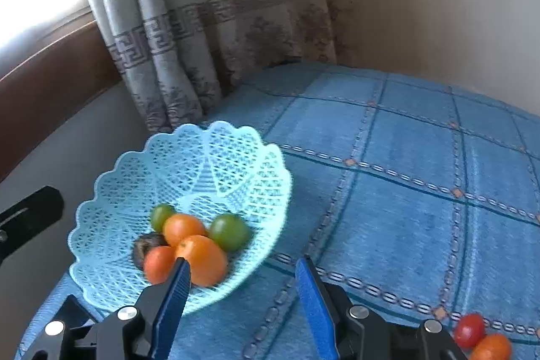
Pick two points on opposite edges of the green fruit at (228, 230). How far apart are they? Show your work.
Real size: about 3.2 cm
Edge pixels: (215, 218), (244, 245)
Size in the image = sqrt((244 - 215)^2 + (245 - 218)^2) = 40 px
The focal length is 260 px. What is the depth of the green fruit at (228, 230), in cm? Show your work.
Depth = focal length * real size / size in the image = 260 * 3.2 / 40 = 20.8 cm
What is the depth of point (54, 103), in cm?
27.8
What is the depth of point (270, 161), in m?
0.227
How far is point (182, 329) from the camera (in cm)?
18.8
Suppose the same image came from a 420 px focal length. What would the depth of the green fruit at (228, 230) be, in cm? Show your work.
Depth = focal length * real size / size in the image = 420 * 3.2 / 40 = 33.6 cm
